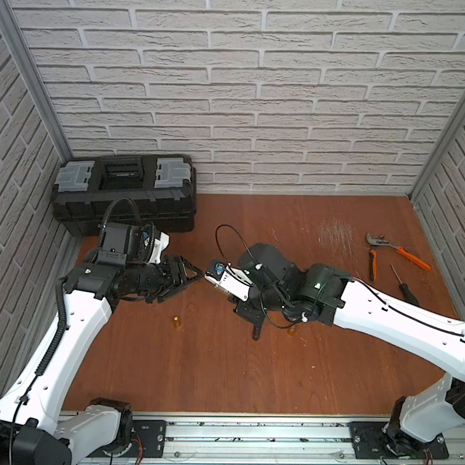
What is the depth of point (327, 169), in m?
1.194
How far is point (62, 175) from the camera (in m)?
1.028
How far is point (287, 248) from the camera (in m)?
1.097
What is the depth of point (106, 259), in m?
0.588
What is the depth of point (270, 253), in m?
0.543
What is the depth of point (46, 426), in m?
0.402
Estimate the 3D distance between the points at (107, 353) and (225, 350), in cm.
29.6
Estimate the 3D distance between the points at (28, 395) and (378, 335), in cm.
45.3
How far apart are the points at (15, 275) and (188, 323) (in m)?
0.459
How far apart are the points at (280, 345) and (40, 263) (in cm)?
72.0
